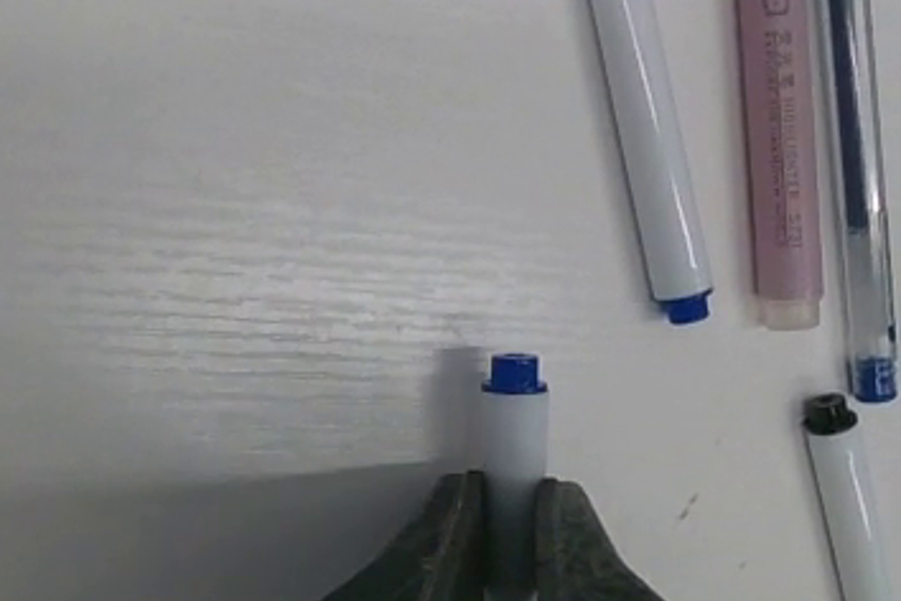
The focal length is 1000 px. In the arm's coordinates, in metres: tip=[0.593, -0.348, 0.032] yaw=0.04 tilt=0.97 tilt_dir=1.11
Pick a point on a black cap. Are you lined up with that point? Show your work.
Black cap: pixel (831, 416)
Where the gripper would land if lowered vertically: (512, 494)
Error right in the picture ≈ 0.069 m
Error up in the picture ≈ 0.007 m
Picture right, in the arm's axes = (cos(yaw), sin(yaw)) = (cos(0.04), sin(0.04)) = (0.999, 0.040)
Picture up, in the arm's axes = (-sin(yaw), cos(yaw)) = (-0.040, 0.999)
Move = error right · picture right + error up · picture up = 0.069 · (0.999, 0.040) + 0.007 · (-0.040, 0.999) = (0.069, 0.010) m
New position = tip + move = (0.593, -0.348) + (0.069, 0.010) = (0.662, -0.338) m
Length of the move = √(0.069² + 0.010²) = 0.070 m
Lined up (within 0.02 m)? 0.070 ≥ 0.02, so no
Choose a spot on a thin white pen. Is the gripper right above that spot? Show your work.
Thin white pen: pixel (512, 390)
Where the gripper would land if lowered vertically: (512, 494)
Error right in the picture ≈ -0.003 m
Error up in the picture ≈ 0.016 m
Picture right, in the arm's axes = (cos(yaw), sin(yaw)) = (cos(0.04), sin(0.04)) = (0.999, 0.040)
Picture up, in the arm's axes = (-sin(yaw), cos(yaw)) = (-0.040, 0.999)
Move = error right · picture right + error up · picture up = -0.003 · (0.999, 0.040) + 0.016 · (-0.040, 0.999) = (-0.004, 0.016) m
New position = tip + move = (0.593, -0.348) + (-0.004, 0.016) = (0.589, -0.332) m
Length of the move = √((-0.004)² + 0.016²) = 0.016 m
Lined up (within 0.02 m)? 0.016 < 0.02, so yes
